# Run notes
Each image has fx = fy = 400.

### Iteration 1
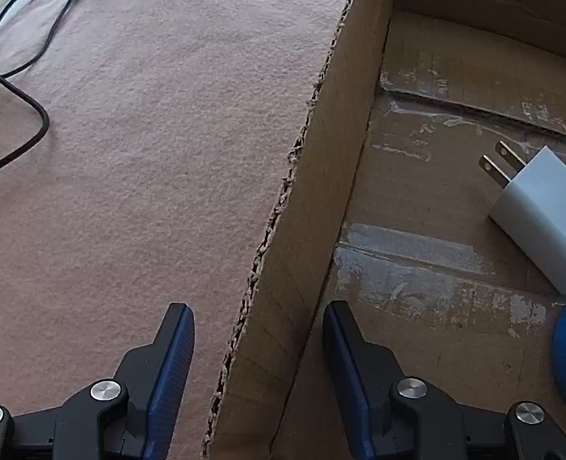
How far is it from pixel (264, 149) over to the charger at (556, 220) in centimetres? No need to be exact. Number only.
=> 12
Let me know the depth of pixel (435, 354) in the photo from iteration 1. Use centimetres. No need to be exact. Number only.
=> 13

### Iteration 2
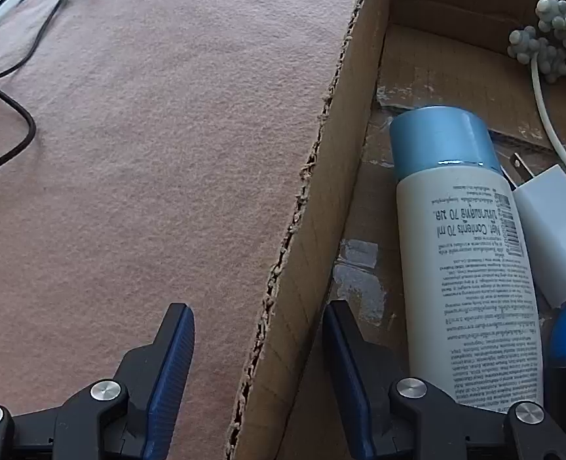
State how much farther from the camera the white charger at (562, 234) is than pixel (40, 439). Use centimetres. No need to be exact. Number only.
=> 6
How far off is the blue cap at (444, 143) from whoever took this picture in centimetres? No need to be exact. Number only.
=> 13
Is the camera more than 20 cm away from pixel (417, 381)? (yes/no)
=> no

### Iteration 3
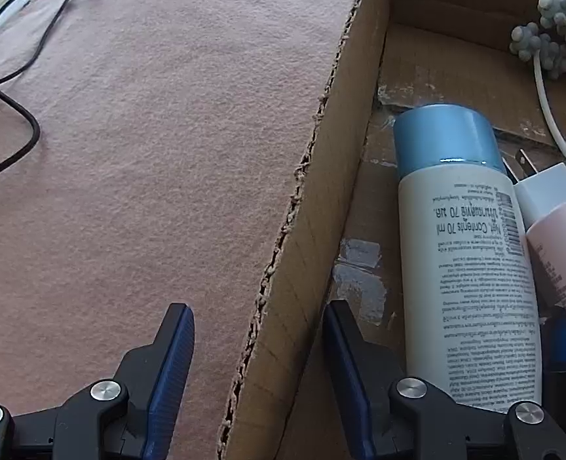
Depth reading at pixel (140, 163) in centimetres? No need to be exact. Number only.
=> 17
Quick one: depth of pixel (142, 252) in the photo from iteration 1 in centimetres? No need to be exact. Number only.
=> 15

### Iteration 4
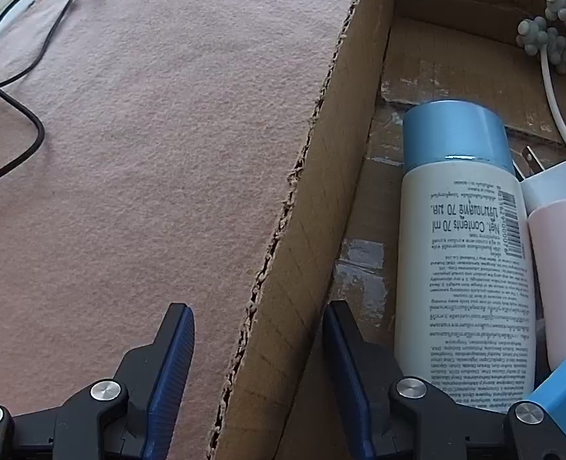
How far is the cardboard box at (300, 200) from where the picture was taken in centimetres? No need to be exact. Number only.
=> 9
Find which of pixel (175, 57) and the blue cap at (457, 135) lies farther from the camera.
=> pixel (175, 57)
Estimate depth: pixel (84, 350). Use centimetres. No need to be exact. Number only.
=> 14
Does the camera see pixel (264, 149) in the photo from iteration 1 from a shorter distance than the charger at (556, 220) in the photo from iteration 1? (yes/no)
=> no
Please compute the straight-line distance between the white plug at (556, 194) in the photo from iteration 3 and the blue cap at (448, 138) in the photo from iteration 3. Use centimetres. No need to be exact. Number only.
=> 5
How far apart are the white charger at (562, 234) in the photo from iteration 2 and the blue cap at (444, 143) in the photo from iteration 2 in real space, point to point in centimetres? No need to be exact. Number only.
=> 6
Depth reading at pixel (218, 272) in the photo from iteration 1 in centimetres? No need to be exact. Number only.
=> 15
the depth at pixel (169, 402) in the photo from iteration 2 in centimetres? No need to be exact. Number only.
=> 9
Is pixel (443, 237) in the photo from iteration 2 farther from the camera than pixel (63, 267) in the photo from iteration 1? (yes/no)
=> no
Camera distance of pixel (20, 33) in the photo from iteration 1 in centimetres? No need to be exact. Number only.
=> 24
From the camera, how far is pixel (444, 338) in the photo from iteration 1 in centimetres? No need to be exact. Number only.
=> 13
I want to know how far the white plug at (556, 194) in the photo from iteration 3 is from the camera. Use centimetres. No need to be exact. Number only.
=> 13
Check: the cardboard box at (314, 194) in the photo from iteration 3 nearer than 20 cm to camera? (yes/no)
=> yes
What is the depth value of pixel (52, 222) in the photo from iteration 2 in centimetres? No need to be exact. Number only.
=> 16
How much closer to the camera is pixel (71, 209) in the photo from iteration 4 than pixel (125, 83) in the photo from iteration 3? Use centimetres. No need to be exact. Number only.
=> 4
